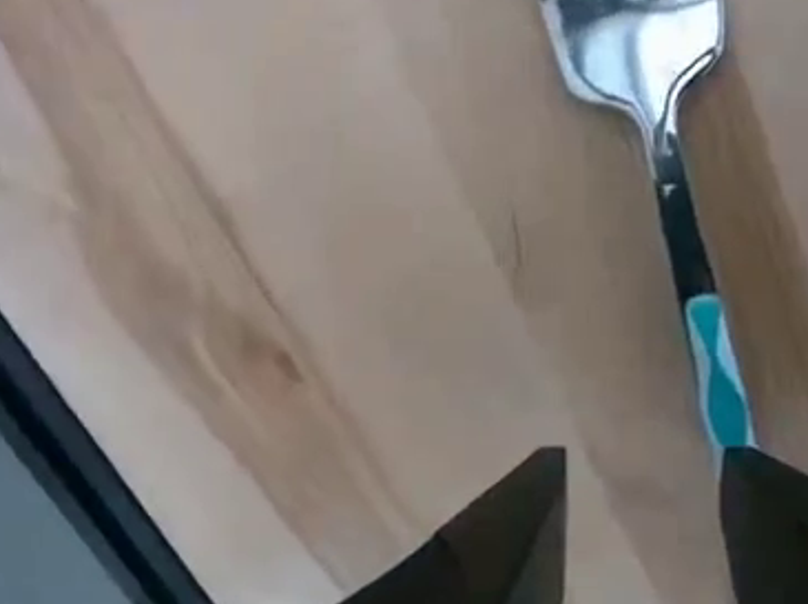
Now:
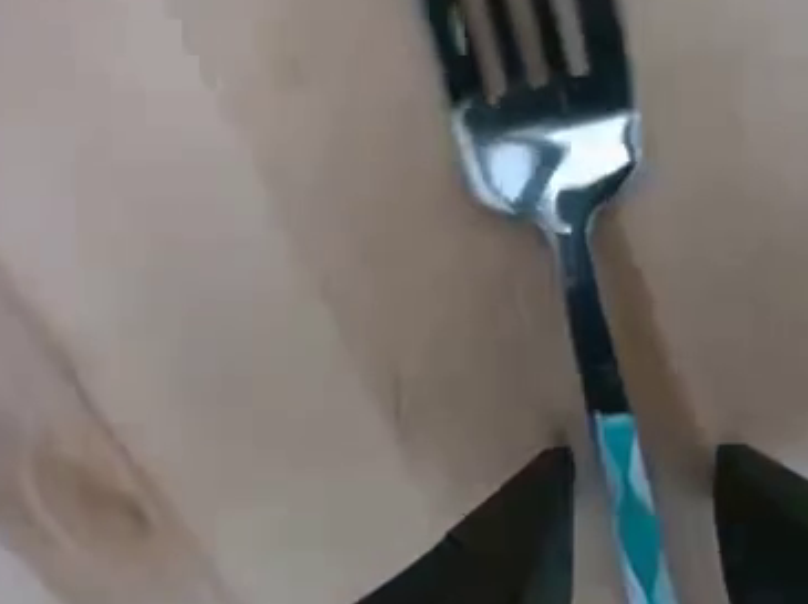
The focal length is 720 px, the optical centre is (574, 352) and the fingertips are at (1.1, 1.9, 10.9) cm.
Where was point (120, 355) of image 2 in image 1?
[275, 215]
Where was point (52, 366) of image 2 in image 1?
[214, 222]
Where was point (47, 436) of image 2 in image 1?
[211, 290]
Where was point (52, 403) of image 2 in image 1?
[214, 258]
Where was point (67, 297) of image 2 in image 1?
[234, 163]
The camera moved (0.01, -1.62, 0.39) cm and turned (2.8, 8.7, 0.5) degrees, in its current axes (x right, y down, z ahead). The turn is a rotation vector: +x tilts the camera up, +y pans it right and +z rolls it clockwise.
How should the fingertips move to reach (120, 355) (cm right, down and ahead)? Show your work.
Match in image 1: (275, 215)
Lens distortion: small
Without the rotation = (275, 215) rotated by (-2.8, -8.7, -0.5) degrees = (139, 245)
Shift in y = 245 - 355 = -110 px
Pixels from centre = 245 - 352 = -107 px
Depth = (focal length * move down - pixels from centre * move ahead) / shift = (720 * (-1.62) - (-107) * 0.39) / (-110) = (-1166.4 - (-41.73)) / (-110) = -1124.67 / (-110) = 10.2 cm
Right of the camera = (x - centre x) * depth / focal length = (120 - 574) * 10.2 / 720 = -6.4 cm
Down from the camera = (y - centre y) * depth / focal length = (355 - 352) * 10.2 / 720 = 0.0 cm
Offset = (right, down, depth) - fingertips = (-6.4, 0.0, 10.2) - (1.1, 1.9, 10.9) = (-7.5, -1.9, -0.7) cm
Between the fingers? no
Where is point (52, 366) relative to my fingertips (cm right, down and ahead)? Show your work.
Match in image 1: (214, 222)
Lens distortion: small
Without the rotation = (214, 222) rotated by (-2.8, -8.7, -0.5) degrees = (67, 251)
Shift in y = 251 - 366 = -115 px
Pixels from centre = 251 - 352 = -101 px
Depth = (focal length * move down - pixels from centre * move ahead) / shift = (720 * (-1.62) - (-101) * 0.39) / (-115) = (-1166.4 - (-39.39)) / (-115) = -1127.01 / (-115) = 9.8 cm
Right of the camera = (x - centre x) * depth / focal length = (52 - 574) * 9.8 / 720 = -7.1 cm
Down from the camera = (y - centre y) * depth / focal length = (366 - 352) * 9.8 / 720 = 0.2 cm
Offset = (right, down, depth) - fingertips = (-7.1, 0.2, 9.8) - (1.1, 1.9, 10.9) = (-8.2, -1.7, -1.1) cm
Between the fingers? no
